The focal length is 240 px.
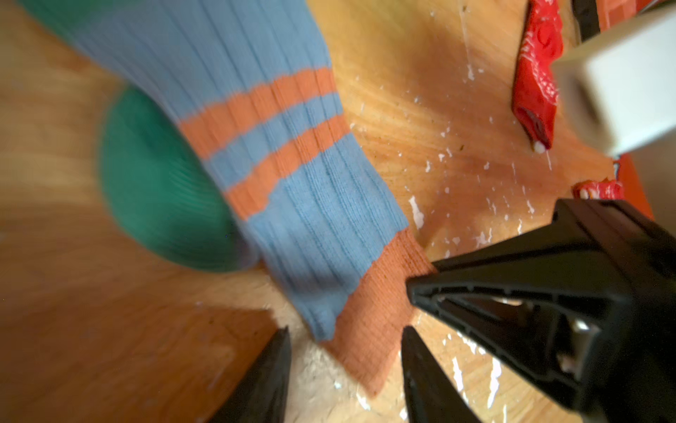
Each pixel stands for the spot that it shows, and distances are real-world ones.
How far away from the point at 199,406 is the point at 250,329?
0.026 meters

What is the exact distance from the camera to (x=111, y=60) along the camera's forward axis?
0.072 m

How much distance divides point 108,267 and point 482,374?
220mm

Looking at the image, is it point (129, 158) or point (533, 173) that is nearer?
point (129, 158)

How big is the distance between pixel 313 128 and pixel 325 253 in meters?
0.052

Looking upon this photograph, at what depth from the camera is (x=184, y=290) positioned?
81 millimetres

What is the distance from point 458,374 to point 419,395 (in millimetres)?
112

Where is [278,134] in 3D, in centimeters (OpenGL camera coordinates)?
(-2.6, 2.6, -9.6)

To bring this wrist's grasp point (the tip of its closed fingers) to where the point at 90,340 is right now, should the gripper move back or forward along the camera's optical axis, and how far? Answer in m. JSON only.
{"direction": "back", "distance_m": 0.027}

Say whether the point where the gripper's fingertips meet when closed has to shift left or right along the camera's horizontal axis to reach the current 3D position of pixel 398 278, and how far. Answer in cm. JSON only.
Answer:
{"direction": "right", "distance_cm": 2.9}

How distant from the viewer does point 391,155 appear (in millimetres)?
142

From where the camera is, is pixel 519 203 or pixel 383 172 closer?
pixel 383 172

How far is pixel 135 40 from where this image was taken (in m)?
0.073

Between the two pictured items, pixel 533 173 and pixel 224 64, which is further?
pixel 533 173

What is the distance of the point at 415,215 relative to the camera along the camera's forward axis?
14.9cm

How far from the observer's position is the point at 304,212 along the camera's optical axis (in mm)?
101

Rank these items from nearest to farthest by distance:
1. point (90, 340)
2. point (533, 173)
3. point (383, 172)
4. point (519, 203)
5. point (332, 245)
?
point (90, 340)
point (332, 245)
point (383, 172)
point (519, 203)
point (533, 173)

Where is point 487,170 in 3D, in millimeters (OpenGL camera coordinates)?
(124, 28, -203)

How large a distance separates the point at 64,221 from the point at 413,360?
11.1 centimetres

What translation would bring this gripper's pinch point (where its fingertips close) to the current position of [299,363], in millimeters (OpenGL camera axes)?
(-18, -12, -4)

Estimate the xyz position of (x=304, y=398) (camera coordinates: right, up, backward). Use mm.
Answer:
(-16, -75, -98)

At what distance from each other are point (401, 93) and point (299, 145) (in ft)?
0.285

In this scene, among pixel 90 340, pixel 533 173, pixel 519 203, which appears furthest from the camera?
pixel 533 173

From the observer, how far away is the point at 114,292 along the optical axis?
7.2 cm

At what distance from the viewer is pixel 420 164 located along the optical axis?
156 mm

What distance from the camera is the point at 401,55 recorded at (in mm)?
156

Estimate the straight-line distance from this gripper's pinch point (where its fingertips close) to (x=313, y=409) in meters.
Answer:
0.033
